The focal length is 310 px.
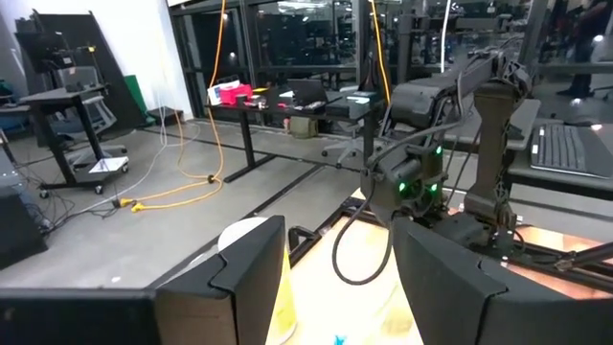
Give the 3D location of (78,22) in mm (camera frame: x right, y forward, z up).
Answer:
(-3278, 4342, 2169)

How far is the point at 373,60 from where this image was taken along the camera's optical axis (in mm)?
2832

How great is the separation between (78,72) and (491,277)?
13.071 ft

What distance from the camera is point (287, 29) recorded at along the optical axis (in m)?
4.00

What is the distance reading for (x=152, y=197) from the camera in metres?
2.99

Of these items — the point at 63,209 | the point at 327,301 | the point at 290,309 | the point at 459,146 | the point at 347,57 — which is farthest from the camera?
the point at 347,57

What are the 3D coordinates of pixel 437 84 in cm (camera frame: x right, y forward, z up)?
(16.7, 40.2, 11.9)

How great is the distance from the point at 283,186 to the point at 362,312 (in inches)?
95.91

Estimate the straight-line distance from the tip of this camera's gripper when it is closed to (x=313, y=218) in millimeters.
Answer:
2376

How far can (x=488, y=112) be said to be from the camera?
56.4 centimetres

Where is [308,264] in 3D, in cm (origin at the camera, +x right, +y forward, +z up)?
(-0.2, 74.4, -21.2)

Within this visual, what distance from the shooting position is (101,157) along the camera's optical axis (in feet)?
11.29

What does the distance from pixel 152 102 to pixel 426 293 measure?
239.91 inches

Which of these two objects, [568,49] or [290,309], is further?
[568,49]

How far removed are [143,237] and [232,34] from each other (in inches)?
126.28

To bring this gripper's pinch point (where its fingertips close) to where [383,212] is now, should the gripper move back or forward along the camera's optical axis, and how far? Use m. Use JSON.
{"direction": "forward", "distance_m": 0.333}

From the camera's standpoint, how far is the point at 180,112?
5509 mm

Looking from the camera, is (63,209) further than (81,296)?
Yes

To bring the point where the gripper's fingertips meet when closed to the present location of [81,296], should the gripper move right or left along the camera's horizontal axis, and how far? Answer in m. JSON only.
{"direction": "left", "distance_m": 0.036}

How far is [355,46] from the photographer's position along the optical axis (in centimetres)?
357.3

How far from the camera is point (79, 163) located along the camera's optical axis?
348.9 cm

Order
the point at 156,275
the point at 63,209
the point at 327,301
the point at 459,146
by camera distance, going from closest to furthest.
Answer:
the point at 327,301, the point at 459,146, the point at 156,275, the point at 63,209

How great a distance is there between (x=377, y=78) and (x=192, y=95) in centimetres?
383.7

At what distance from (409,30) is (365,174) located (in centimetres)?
84.5

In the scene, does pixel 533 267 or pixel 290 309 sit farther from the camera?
pixel 533 267

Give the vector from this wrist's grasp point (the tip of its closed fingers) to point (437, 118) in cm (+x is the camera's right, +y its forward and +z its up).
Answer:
(15.0, 27.8, 9.1)

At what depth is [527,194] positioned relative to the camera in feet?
8.18
